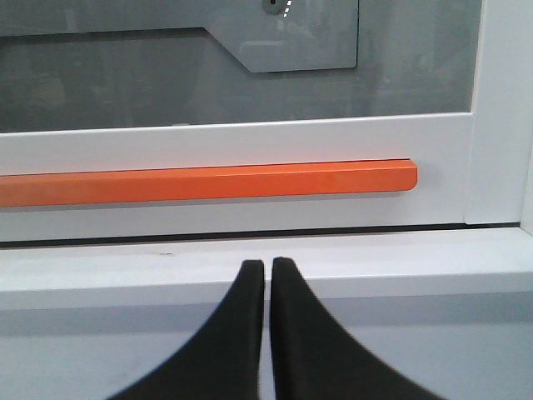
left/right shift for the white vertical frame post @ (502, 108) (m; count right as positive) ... 0.197
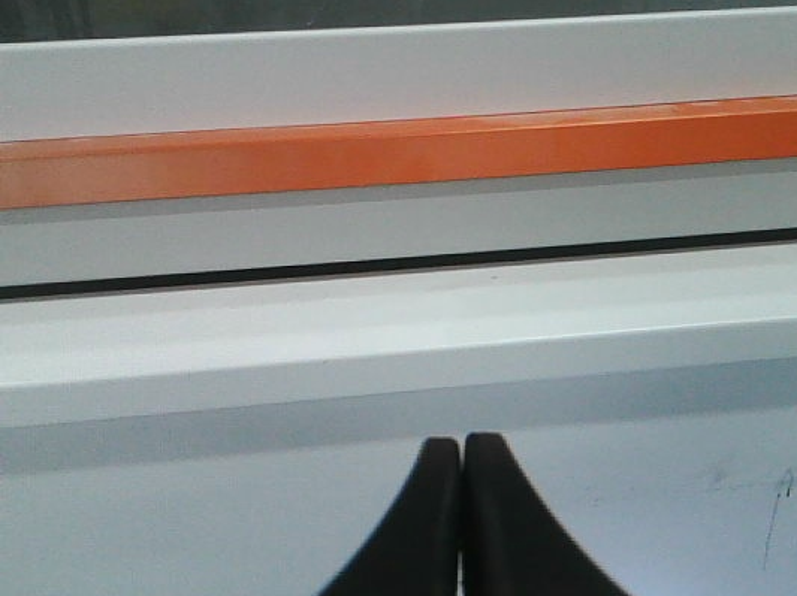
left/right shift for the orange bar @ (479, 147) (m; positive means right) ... 0.010
